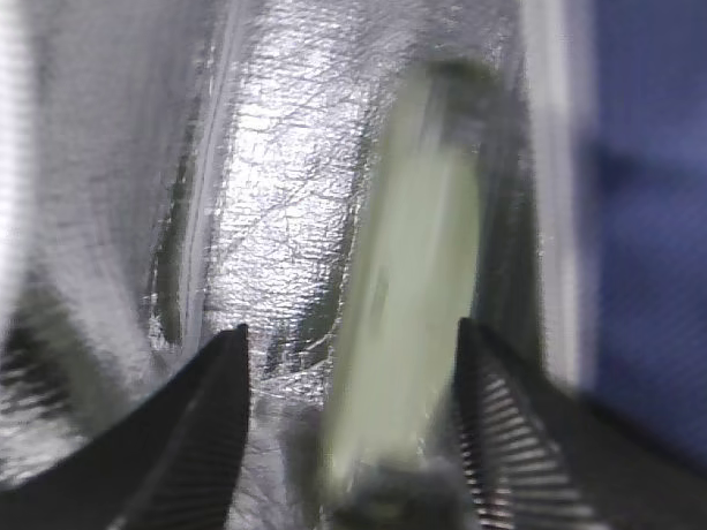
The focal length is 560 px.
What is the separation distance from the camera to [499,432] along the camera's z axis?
0.091m

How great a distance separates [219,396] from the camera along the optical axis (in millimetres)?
97

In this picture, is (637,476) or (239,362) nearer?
(637,476)

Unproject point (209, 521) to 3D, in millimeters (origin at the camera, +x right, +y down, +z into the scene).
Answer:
(-23, 41, 94)

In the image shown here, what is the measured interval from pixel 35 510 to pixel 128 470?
11 mm

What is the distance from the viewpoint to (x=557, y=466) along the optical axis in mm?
72

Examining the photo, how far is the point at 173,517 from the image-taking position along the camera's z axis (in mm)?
75

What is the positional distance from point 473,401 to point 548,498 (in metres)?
0.033

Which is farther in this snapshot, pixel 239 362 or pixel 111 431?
pixel 239 362

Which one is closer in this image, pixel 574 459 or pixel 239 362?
pixel 574 459

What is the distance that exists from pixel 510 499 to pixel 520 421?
0.043ft

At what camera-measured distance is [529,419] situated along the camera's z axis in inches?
3.25

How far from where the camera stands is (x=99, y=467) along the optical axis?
71 millimetres

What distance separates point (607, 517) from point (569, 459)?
1.4 centimetres

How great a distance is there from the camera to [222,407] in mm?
99

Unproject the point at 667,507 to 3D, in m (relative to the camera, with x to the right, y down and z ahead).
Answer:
(0.033, 0.026, 0.062)

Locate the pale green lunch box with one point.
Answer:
(412, 300)

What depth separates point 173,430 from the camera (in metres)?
0.080
